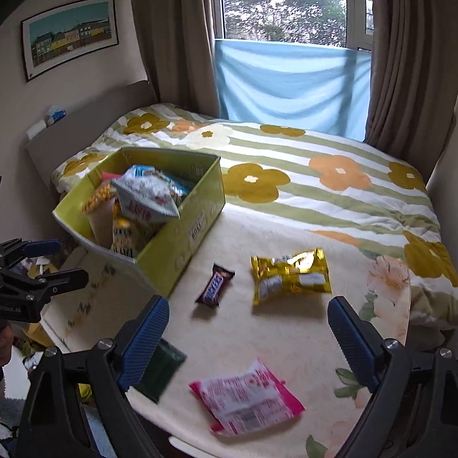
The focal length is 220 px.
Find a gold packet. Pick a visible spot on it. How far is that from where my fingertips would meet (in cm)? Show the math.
Where the fingertips would meet: pixel (248, 300), depth ≈ 12.9 cm
Gold packet: pixel (290, 277), depth ≈ 32.1 cm
Forward = object depth - fingertip depth = 32.1 - 12.9 = 19.2 cm
Right of the fingertips ≈ 6.5 cm
Down from the fingertips ≈ 1.8 cm
Straight-line distance = √(forward² + right² + down²) = √(19.2² + 6.5² + 1.8²) = 20.4 cm
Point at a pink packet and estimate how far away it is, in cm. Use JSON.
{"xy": [246, 400], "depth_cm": 21.9}
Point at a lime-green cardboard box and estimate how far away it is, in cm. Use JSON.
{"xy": [190, 226], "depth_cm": 34.2}
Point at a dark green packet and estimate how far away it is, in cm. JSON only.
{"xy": [160, 366], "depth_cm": 26.9}
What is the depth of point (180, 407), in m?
0.231
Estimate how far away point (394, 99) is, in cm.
80.3
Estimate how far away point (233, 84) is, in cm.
130.5
